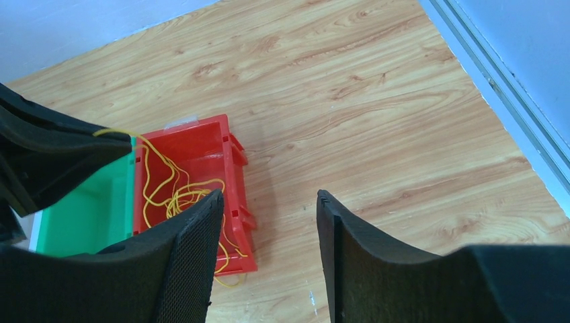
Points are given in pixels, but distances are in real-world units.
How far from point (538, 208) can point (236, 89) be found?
0.415 m

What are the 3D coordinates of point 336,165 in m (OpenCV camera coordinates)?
(0.071, 0.007, 0.379)

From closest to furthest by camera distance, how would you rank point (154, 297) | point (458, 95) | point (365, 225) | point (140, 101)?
point (154, 297), point (365, 225), point (458, 95), point (140, 101)

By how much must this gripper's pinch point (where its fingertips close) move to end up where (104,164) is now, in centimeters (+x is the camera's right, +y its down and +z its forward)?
(-13.9, -1.6, 8.5)

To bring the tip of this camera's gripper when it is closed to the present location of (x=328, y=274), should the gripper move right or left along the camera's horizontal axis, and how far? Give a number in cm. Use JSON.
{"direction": "right", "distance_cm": 2.5}

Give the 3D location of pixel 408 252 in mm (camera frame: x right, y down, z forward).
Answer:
(31, 23, 72)

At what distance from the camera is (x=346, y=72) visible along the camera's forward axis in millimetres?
428

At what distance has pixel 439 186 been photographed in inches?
13.61

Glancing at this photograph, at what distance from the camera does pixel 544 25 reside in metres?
0.360

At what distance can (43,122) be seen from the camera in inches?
7.04

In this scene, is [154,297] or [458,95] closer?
[154,297]

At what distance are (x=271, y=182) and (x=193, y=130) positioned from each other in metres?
0.120

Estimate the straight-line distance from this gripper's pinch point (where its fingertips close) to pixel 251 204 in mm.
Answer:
239

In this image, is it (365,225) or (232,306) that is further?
(232,306)

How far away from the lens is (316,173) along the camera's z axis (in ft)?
1.250

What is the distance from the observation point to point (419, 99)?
0.391 meters

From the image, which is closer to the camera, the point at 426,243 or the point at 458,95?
the point at 426,243

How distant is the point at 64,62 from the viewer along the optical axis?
558 millimetres

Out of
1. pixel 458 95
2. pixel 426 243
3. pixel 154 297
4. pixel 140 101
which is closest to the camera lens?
pixel 154 297

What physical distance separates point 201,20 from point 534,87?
540mm

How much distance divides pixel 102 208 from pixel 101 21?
1.112 feet

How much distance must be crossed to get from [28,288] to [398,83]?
0.435 metres

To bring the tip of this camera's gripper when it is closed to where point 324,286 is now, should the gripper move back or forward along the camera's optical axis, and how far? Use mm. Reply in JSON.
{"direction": "forward", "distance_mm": 181}

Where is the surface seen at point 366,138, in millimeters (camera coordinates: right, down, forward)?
(113, -28, 385)

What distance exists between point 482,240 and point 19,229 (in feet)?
1.360

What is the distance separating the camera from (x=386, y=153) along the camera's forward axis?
0.373m

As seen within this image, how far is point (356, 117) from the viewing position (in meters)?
0.399
